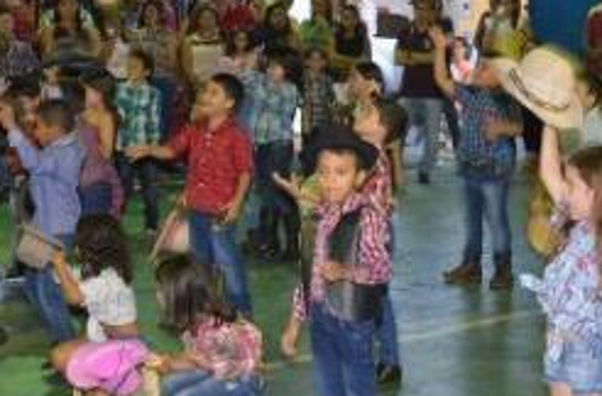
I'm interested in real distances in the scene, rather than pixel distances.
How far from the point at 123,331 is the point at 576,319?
117 inches

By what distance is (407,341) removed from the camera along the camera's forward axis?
415 inches

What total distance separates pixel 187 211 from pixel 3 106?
141 cm

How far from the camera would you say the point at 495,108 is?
1188 cm

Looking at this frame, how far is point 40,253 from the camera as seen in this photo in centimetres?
955

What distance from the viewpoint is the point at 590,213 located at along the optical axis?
6.54 metres

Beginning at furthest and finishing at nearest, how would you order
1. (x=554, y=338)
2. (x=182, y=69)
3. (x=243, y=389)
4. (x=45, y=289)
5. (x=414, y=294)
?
1. (x=182, y=69)
2. (x=414, y=294)
3. (x=45, y=289)
4. (x=243, y=389)
5. (x=554, y=338)

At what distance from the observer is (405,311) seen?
37.7 feet

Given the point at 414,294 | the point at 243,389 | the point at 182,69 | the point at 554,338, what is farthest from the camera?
the point at 182,69

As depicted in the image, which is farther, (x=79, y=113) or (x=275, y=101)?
(x=275, y=101)

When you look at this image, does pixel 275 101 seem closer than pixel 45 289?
No

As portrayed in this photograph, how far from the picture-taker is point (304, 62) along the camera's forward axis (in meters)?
15.7

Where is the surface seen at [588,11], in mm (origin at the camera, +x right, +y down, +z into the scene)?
(3382, -2206, 20844)

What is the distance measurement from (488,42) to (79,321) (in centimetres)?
689

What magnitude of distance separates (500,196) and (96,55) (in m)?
5.68

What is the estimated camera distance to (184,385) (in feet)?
26.7

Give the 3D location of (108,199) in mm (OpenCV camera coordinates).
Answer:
(-1188, 8, 10844)

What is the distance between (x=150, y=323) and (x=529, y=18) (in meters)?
11.3

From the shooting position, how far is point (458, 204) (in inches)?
647

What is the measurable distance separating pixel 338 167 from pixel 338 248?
32cm

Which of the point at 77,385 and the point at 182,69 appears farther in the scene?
the point at 182,69

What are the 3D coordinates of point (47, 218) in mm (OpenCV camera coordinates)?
(-1410, 116, 9749)

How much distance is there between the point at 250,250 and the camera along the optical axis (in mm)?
13796
